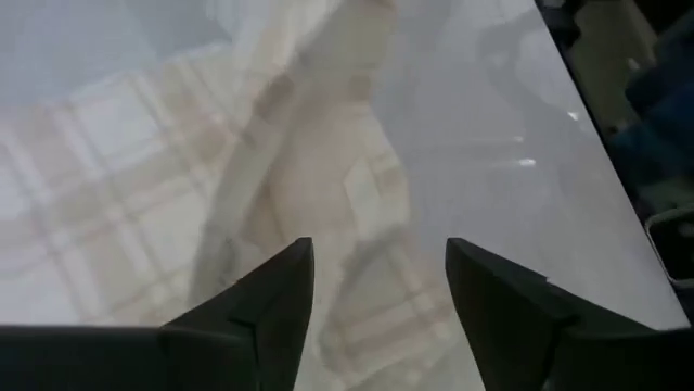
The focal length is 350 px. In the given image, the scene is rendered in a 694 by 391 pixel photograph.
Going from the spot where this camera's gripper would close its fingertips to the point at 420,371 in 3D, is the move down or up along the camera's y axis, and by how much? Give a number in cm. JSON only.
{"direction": "down", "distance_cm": 7.0}

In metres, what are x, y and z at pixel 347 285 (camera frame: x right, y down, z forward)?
(-0.001, 0.047, 0.191)

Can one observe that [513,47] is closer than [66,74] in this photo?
No

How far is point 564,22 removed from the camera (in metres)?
0.31

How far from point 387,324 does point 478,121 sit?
6.38 inches

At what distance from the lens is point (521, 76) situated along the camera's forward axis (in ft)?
0.94

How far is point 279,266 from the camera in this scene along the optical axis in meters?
0.08

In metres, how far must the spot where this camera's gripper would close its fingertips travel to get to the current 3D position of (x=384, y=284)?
0.09

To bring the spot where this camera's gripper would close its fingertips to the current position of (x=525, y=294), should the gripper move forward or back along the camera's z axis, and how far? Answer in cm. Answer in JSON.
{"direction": "back", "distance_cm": 4.0}

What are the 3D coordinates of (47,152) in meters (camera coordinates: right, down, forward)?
(-0.170, -0.026, 0.195)

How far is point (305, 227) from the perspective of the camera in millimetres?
200

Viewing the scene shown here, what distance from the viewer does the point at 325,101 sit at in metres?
0.24

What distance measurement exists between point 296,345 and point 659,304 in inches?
9.88

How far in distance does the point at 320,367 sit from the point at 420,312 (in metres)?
0.06

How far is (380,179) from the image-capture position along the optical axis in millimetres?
220

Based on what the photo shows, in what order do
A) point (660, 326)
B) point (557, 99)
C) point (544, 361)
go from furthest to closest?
point (557, 99) → point (660, 326) → point (544, 361)

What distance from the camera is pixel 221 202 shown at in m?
0.20

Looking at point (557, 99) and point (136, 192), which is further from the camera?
point (557, 99)

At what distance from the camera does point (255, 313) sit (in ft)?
0.21

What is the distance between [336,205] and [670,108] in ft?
2.78

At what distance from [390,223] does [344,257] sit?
0.04 metres

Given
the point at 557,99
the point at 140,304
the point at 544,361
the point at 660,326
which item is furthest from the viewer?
the point at 557,99

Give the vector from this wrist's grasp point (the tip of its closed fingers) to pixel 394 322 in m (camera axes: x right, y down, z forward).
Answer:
(0.014, 0.047, 0.078)

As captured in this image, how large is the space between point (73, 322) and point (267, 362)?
0.501ft

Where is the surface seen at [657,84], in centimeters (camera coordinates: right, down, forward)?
(76.2, -28.5, 85.9)

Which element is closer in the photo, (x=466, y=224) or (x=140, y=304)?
(x=140, y=304)

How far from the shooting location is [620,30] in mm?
1694
